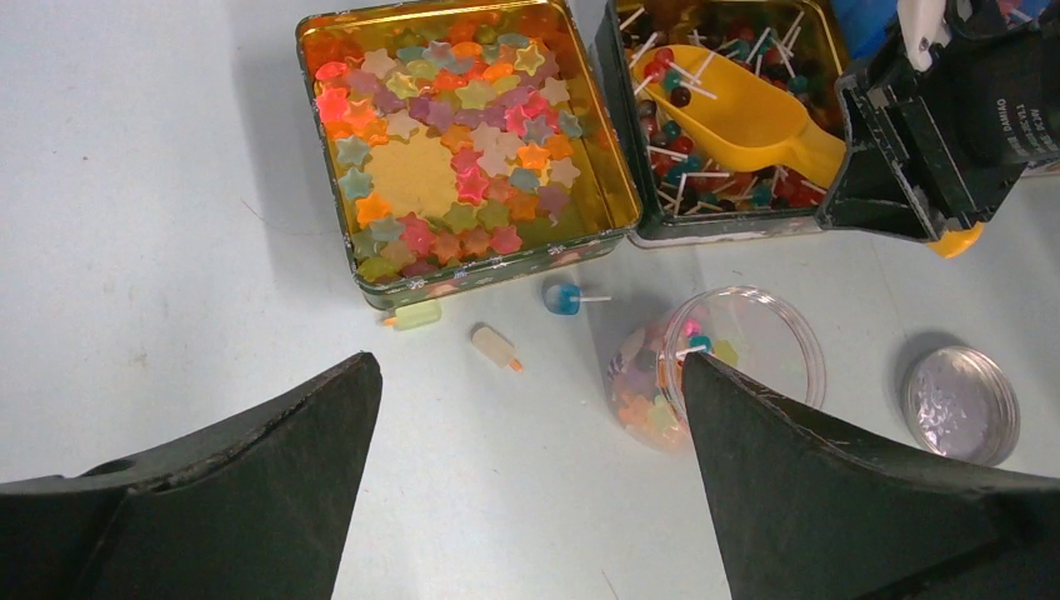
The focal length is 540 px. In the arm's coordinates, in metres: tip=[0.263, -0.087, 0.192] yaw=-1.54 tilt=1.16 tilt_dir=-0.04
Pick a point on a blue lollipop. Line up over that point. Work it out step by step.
Blue lollipop: pixel (564, 299)
Where the gripper would land: (478, 412)
Error right in the picture ≈ 0.052 m
Error up in the picture ≈ 0.071 m
Picture right, in the arm's axes = (cos(yaw), sin(yaw)) = (cos(-1.54), sin(-1.54)) = (0.031, -1.000)
Picture up, in the arm's axes = (-sin(yaw), cos(yaw)) = (1.000, 0.031)
Move = error right * picture right + error up * picture up = 0.052 * (0.031, -1.000) + 0.071 * (1.000, 0.031) = (0.073, -0.050) m
New position = tip + move = (0.263, -0.087) + (0.073, -0.050) = (0.336, -0.137) m
Length of the move = sqrt(0.073^2 + (-0.050)^2) = 0.088 m
Lined up to begin with (within 0.02 m)? 0.088 >= 0.02, so no
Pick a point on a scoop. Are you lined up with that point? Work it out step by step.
Scoop: pixel (753, 128)
Where the gripper would land: (478, 412)
Error right in the picture ≈ 0.165 m
Error up in the picture ≈ 0.173 m
Picture right, in the arm's axes = (cos(yaw), sin(yaw)) = (cos(-1.54), sin(-1.54)) = (0.031, -1.000)
Picture up, in the arm's axes = (-sin(yaw), cos(yaw)) = (1.000, 0.031)
Move = error right * picture right + error up * picture up = 0.165 * (0.031, -1.000) + 0.173 * (1.000, 0.031) = (0.178, -0.160) m
New position = tip + move = (0.263, -0.087) + (0.178, -0.160) = (0.441, -0.247) m
Length of the move = sqrt(0.178^2 + (-0.160)^2) = 0.239 m
Lined up (within 0.02 m)? 0.239 >= 0.02, so no
